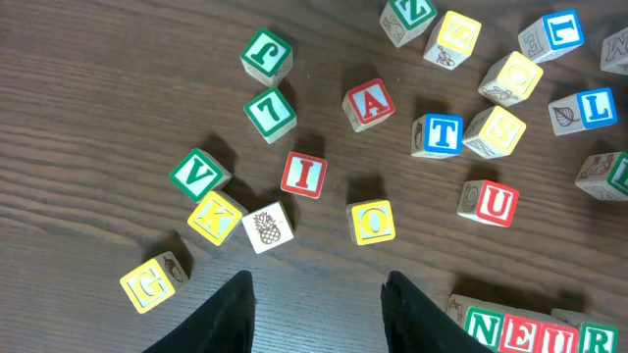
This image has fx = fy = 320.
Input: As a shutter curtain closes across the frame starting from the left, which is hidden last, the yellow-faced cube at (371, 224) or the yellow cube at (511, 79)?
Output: The yellow cube
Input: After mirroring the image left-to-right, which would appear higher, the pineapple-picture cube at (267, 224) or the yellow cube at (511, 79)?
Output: The yellow cube
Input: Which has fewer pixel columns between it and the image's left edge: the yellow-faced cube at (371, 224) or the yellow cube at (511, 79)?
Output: The yellow-faced cube
